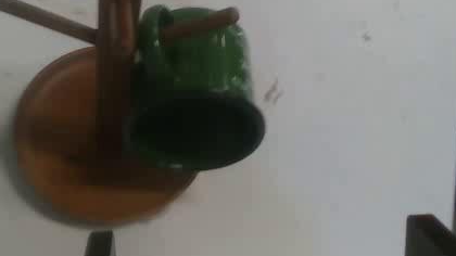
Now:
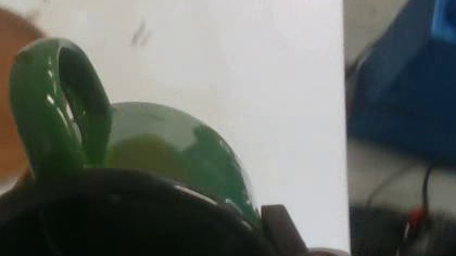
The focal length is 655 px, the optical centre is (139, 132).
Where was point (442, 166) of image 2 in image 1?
out of view
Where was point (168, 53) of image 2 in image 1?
[298, 113]
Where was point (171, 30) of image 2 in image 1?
[301, 92]
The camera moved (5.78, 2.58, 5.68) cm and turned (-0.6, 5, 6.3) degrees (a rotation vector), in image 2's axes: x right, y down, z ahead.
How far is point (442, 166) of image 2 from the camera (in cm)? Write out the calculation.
In image 1: out of view, so can't triangulate
Estimated depth ~ 109.9 cm
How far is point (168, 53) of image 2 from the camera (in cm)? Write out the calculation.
In image 1: (298, 113)
Lens distortion: small
Corrected for the turn = (298, 113) rotated by (0.6, -5, -6.3) degrees = (235, 93)
Parallax in x = 235 - 168 = 67 px
Pixels from centre = 235 - 139 = 96 px
Depth = (focal length * move right - pixels from centre * move ahead) / parallax = (655 * 5.78 - 96 * 5.68) / 67 = (3785.9 - 545.28) / 67 = 3240.62 / 67 = 48.4 cm
